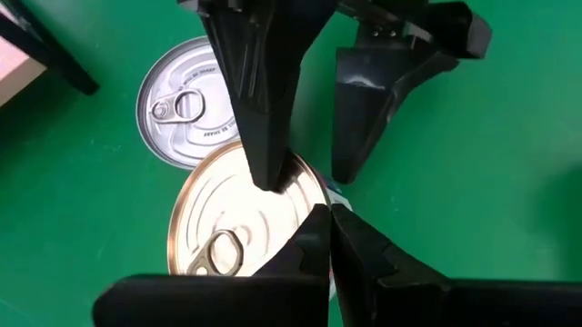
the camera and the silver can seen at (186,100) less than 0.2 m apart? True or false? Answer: true
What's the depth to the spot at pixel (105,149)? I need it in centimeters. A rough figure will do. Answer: I'd estimate 21 cm.
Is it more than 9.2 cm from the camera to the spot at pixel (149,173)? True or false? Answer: true
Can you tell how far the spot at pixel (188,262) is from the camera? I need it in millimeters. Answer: I'd estimate 139 mm.
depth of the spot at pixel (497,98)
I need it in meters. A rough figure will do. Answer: About 0.19 m.
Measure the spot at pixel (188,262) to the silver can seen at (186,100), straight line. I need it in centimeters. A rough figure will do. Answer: approx 9 cm
